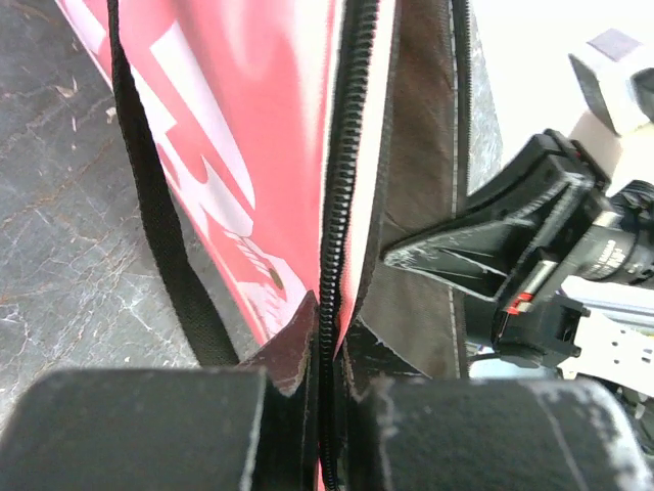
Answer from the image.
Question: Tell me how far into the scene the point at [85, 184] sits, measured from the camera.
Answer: 23.4 cm

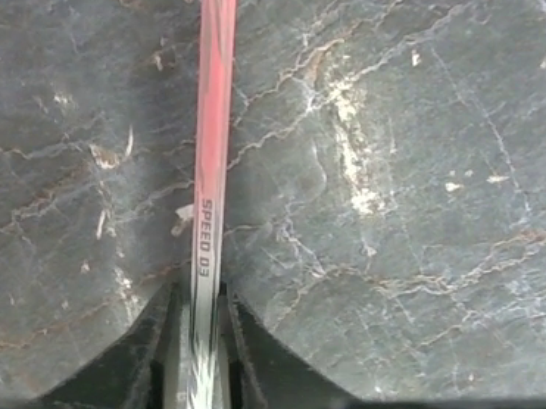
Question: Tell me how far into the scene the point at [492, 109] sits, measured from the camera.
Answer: 14.1 cm

